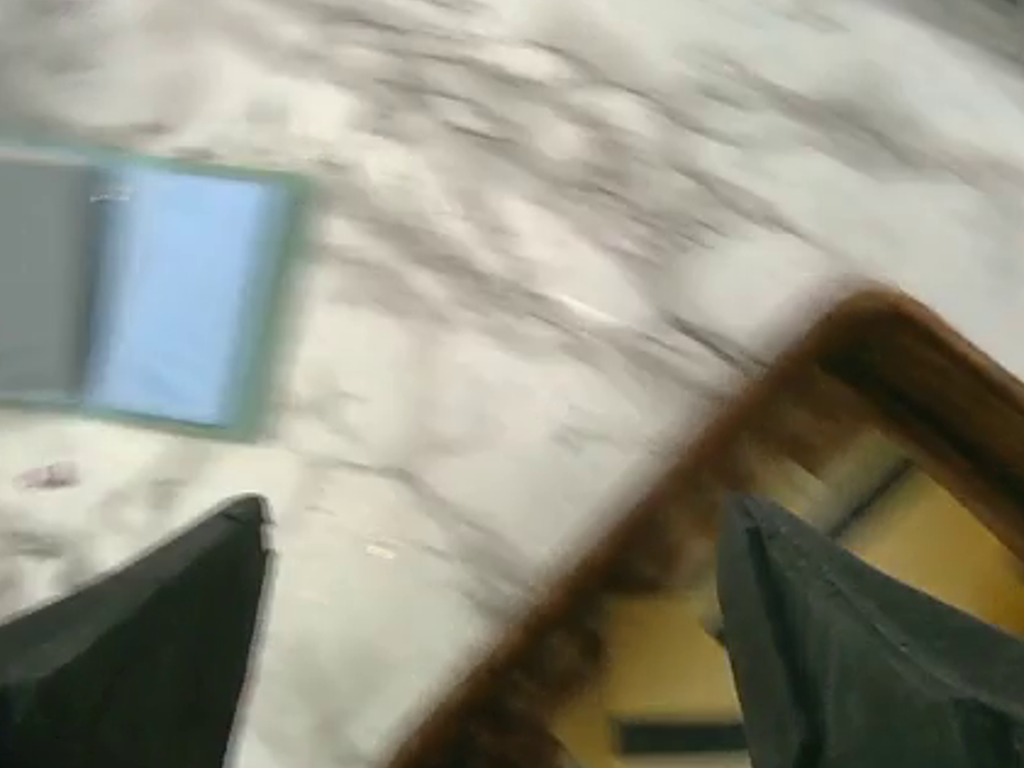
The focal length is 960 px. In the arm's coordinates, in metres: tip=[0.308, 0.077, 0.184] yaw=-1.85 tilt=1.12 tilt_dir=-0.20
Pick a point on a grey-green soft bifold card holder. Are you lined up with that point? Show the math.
Grey-green soft bifold card holder: pixel (71, 279)
Where the gripper would land if lowered vertically: (610, 580)
Error right in the image ≈ -0.209 m
Error up in the image ≈ 0.121 m
Image right, in the arm's axes = (cos(yaw), sin(yaw)) = (cos(-1.85), sin(-1.85)) = (-0.276, -0.961)
Image up, in the arm's axes = (-sin(yaw), cos(yaw)) = (0.961, -0.276)
Move = error right * image right + error up * image up = -0.209 * (-0.276, -0.961) + 0.121 * (0.961, -0.276) = (0.174, 0.167) m
Goal = tip + move = (0.308, 0.077) + (0.174, 0.167) = (0.482, 0.244) m
Length of the move = sqrt(0.174^2 + 0.167^2) = 0.241 m
Lined up (within 0.02 m)? 0.241 >= 0.02, so no
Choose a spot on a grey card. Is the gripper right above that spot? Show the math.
Grey card: pixel (6, 335)
Where the gripper would land if lowered vertically: (610, 580)
Error right in the image ≈ -0.233 m
Error up in the image ≈ 0.100 m
Image right, in the arm's axes = (cos(yaw), sin(yaw)) = (cos(-1.85), sin(-1.85)) = (-0.276, -0.961)
Image up, in the arm's axes = (-sin(yaw), cos(yaw)) = (0.961, -0.276)
Move = error right * image right + error up * image up = -0.233 * (-0.276, -0.961) + 0.100 * (0.961, -0.276) = (0.160, 0.196) m
Goal = tip + move = (0.308, 0.077) + (0.160, 0.196) = (0.468, 0.273) m
Length of the move = sqrt(0.160^2 + 0.196^2) = 0.253 m
Lined up (within 0.02 m)? 0.253 >= 0.02, so no
